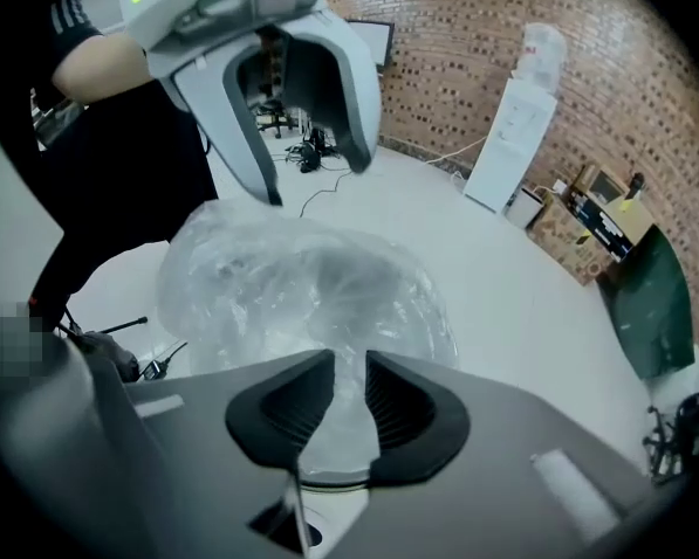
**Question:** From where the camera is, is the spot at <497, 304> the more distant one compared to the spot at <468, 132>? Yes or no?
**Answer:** No.

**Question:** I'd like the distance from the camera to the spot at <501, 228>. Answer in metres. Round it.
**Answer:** About 0.86 m.

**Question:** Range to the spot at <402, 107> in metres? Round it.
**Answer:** About 1.20 m.

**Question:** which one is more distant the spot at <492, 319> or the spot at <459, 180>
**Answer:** The spot at <459, 180>.

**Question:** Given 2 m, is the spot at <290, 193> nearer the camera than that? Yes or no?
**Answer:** Yes.

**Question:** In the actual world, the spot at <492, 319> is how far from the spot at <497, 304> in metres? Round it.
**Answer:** About 0.08 m.

